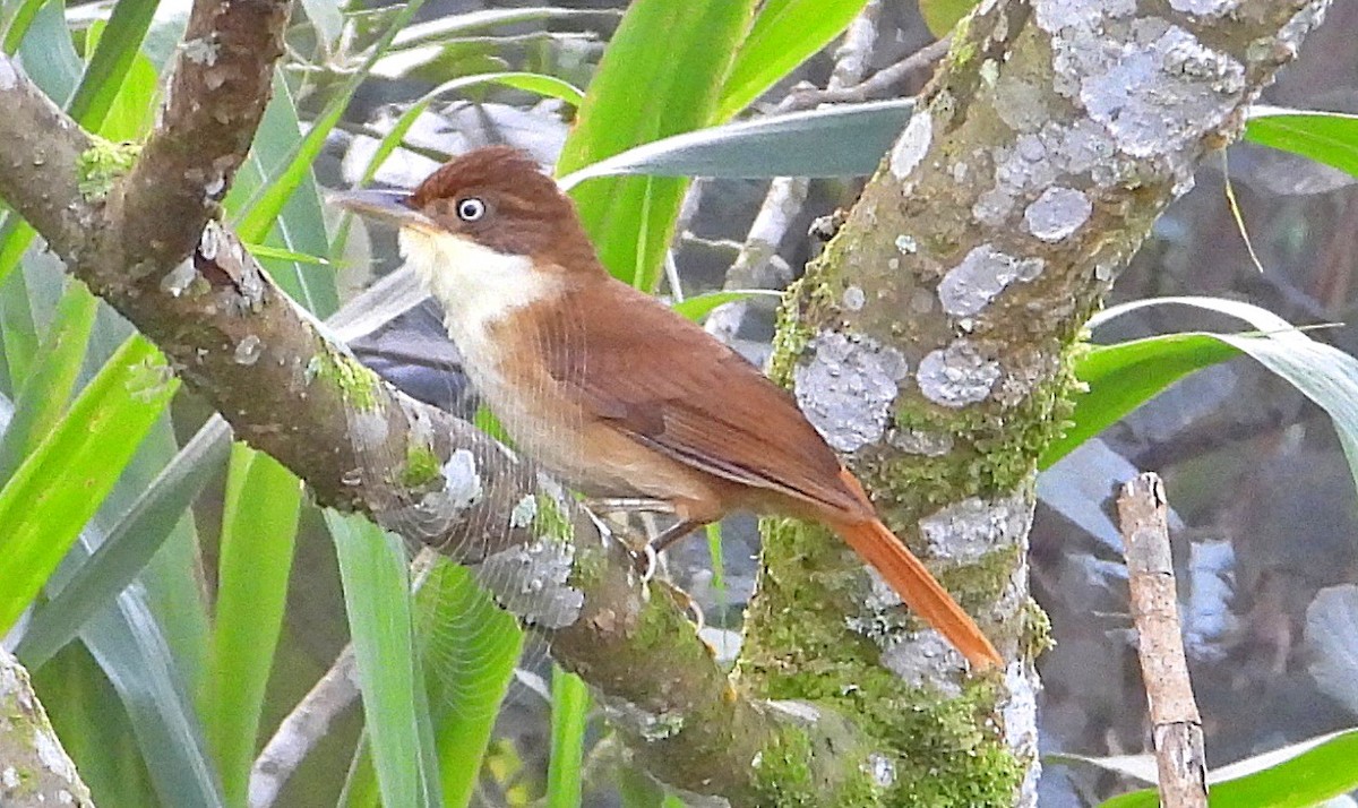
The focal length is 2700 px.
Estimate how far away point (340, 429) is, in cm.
45.1
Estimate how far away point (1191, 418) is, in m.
0.790
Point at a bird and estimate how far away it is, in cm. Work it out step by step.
Position in the image: (626, 374)
Endpoints: (338, 195), (1000, 661)
Size in the image = √((1000 - 338)² + (661 - 195)²) = 810 px
Real size ≈ 18.0 cm
Depth = focal length · real size / size in the image = 2700 · 18.0 / 810 = 60.0 cm
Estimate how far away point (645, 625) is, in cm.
49.9
